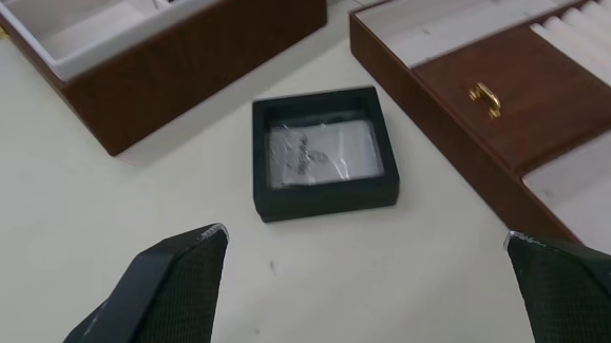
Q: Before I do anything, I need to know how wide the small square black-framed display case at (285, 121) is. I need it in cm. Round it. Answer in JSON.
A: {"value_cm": 7}
